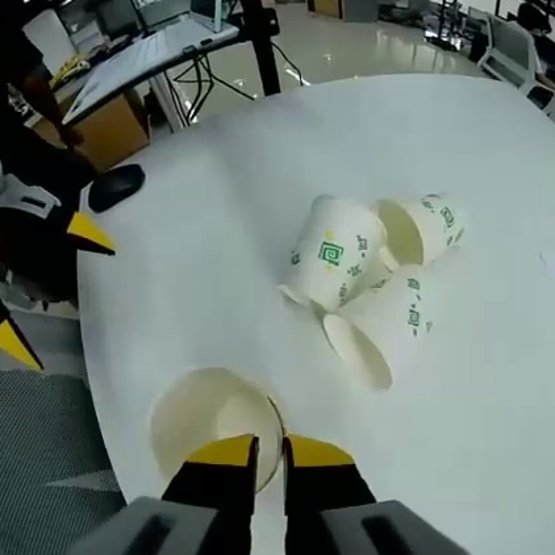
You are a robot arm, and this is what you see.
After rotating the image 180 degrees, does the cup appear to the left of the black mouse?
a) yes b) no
a)
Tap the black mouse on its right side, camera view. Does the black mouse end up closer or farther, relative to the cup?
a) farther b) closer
a)
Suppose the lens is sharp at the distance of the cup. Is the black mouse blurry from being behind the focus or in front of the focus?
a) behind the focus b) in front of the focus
a)
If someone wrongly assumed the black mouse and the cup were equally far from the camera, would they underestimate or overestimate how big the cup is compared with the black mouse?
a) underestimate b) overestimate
b)
